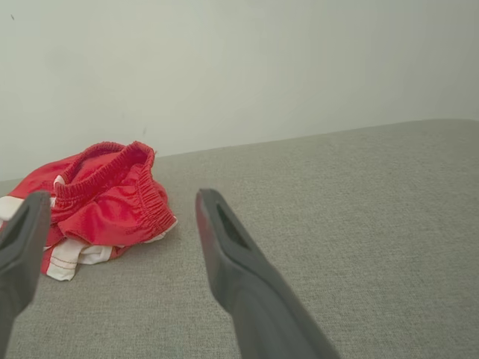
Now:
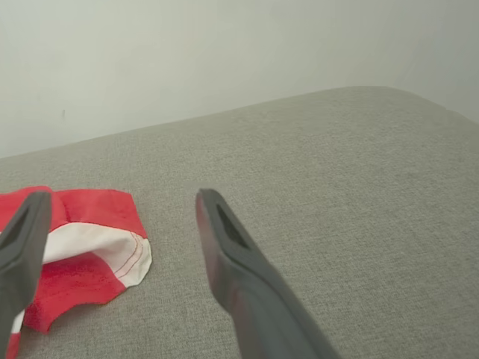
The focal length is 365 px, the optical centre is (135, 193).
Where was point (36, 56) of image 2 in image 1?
[127, 77]
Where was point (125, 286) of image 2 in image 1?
hidden
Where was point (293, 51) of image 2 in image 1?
[378, 82]
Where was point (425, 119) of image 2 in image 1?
out of view
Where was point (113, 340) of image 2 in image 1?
[211, 328]
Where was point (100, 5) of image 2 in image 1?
[190, 33]
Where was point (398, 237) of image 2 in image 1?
out of view
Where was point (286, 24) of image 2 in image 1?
[372, 55]
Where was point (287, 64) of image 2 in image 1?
[371, 94]
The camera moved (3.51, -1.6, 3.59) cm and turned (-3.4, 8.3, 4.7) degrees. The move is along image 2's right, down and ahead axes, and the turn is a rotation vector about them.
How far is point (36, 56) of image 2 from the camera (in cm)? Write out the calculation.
In image 1: (127, 77)
Lens distortion: small
Corrected for the turn = (127, 77) rotated by (3.4, -8.3, -4.7) degrees = (62, 54)
Shift in x = 62 - 36 = 26 px
Pixels from centre = 62 - 135 = -73 px
Depth = (focal length · move right - pixels from centre · move ahead) / shift = (365 · 3.51 - (-73) · 3.59) / 26 = (1281.15 - (-262.07)) / 26 = 1543.22 / 26 = 59.4 cm
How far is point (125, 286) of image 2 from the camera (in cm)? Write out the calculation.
In image 1: hidden, so can't triangulate
Depth ≈ 24.9 cm
